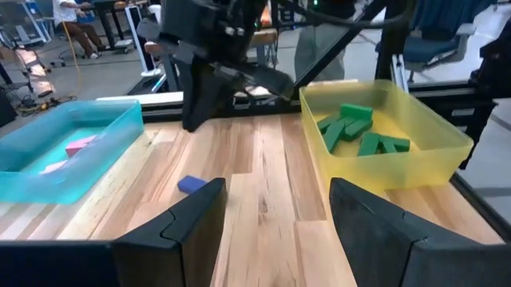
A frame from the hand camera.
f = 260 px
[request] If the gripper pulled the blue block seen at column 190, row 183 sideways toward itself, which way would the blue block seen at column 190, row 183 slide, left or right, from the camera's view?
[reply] Right.
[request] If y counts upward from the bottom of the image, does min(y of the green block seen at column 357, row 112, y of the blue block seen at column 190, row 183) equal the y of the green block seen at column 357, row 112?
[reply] No.
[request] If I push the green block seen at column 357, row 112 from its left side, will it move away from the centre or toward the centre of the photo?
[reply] Away from the centre.
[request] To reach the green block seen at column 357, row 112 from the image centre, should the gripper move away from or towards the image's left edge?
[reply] Away from.
